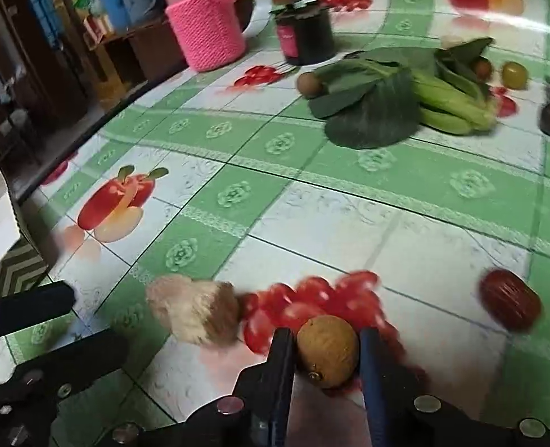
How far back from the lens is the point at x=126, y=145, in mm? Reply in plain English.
The depth of the point at x=126, y=145 is 325 mm.
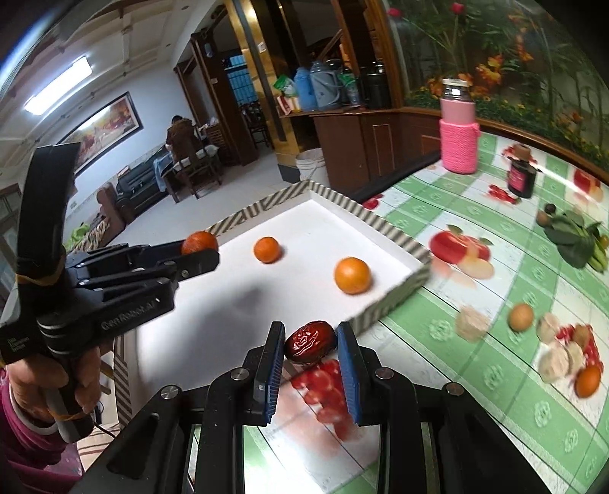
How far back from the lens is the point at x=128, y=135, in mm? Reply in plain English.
The depth of the point at x=128, y=135 is 3057 mm.
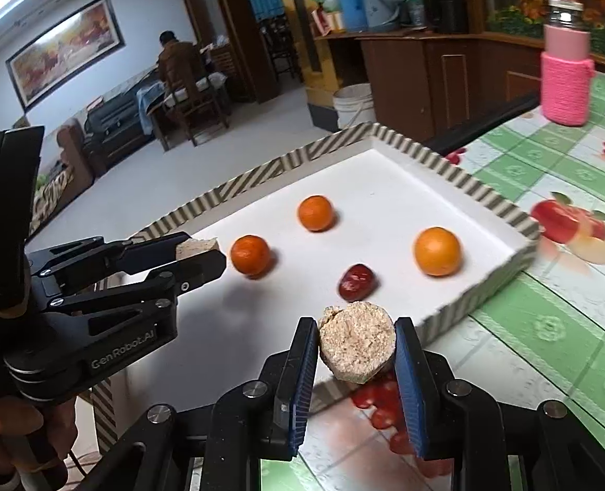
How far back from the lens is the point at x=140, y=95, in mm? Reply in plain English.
The depth of the point at x=140, y=95 is 2982 mm.
